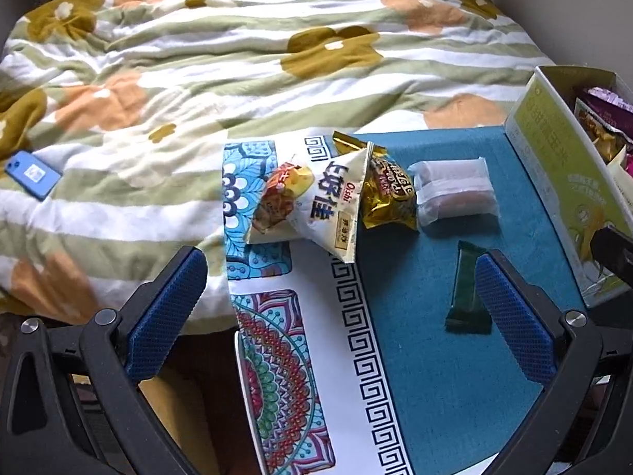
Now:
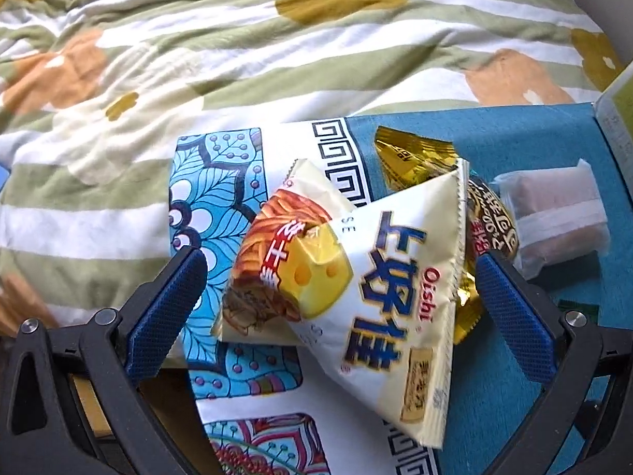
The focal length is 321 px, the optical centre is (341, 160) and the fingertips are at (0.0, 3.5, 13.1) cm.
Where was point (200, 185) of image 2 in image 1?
[241, 166]
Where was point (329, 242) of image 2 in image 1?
[307, 171]
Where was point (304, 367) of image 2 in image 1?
[293, 260]
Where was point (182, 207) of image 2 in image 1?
[230, 176]
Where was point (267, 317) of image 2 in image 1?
[276, 222]
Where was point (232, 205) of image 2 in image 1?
[259, 175]
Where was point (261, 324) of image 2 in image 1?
[272, 226]
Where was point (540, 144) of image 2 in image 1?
[450, 149]
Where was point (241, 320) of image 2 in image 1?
[262, 225]
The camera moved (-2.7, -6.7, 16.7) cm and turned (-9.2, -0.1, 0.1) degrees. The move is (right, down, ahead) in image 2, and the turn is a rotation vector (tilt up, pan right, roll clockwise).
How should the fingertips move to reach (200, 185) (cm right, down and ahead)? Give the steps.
Match in image 1: (241, 166)
Lens distortion: small
Without the rotation = (241, 166) rotated by (9.2, 0.1, -0.1) degrees = (241, 114)
Shift in y = 114 - 185 = -71 px
Pixels from centre = 114 - 160 = -46 px
Depth = (focal length * move down - pixels from centre * move ahead) / shift = (321 * (-6.7) - (-46) * 16.7) / (-71) = (-2150.7 - (-768.2)) / (-71) = -1382.5 / (-71) = 19.5 cm
Right of the camera ~ -9.2 cm
Down from the camera ~ 1.7 cm
Offset = (right, down, depth) - fingertips = (-9.2, 1.7, 19.5) - (0.0, 3.5, 13.1) = (-9.2, -1.8, 6.4) cm
Between the fingers? no
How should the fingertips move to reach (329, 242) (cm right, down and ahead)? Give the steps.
Match in image 1: (307, 171)
Lens distortion: small
Without the rotation = (307, 171) rotated by (9.2, 0.1, -0.1) degrees = (307, 119)
Shift in y = 119 - 242 = -123 px
Pixels from centre = 119 - 160 = -41 px
Depth = (focal length * move down - pixels from centre * move ahead) / shift = (321 * (-6.7) - (-41) * 16.7) / (-123) = (-2150.7 - (-684.7)) / (-123) = -1466 / (-123) = 11.9 cm
Right of the camera = (x - centre x) * depth / focal length = (329 - 341) * 11.9 / 321 = -0.4 cm
Down from the camera = (y - centre y) * depth / focal length = (242 - 160) * 11.9 / 321 = 3.0 cm
Offset = (right, down, depth) - fingertips = (-0.4, 3.0, 11.9) - (0.0, 3.5, 13.1) = (-0.4, -0.5, -1.2) cm
Between the fingers? yes
